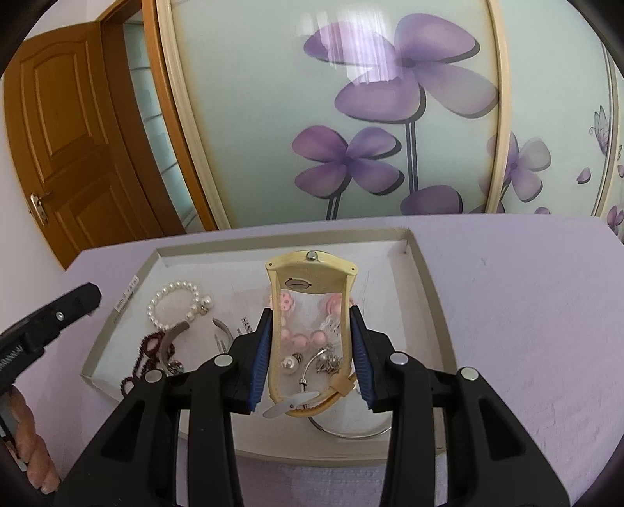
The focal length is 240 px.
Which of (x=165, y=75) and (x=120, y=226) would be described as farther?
(x=120, y=226)

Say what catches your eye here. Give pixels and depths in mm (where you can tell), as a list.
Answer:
- pink bead bracelet (304, 339)
- wooden door (78, 148)
- shallow white tray (429, 281): 165 mm
- silver hoop (351, 431)
- pearl bracelet (171, 302)
- dark red bead strand (150, 353)

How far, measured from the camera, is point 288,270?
121mm

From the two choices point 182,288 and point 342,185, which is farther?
point 342,185

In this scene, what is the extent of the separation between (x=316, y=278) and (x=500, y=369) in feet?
0.493

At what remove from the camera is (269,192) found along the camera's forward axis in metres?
0.636

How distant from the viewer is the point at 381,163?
0.551 meters

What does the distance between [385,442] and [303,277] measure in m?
0.111

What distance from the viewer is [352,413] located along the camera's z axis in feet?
0.401

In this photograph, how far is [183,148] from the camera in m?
0.532

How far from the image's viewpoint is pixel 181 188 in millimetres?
1933

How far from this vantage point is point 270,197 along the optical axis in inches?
25.47

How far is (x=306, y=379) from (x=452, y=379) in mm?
103

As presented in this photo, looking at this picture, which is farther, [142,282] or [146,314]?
[142,282]

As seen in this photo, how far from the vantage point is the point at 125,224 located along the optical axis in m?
1.183

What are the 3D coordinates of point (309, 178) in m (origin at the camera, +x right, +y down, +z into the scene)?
(-0.006, -0.193, 0.600)

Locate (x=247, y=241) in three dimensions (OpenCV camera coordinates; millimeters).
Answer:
(-68, -12, 246)

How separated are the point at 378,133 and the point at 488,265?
42.9 centimetres
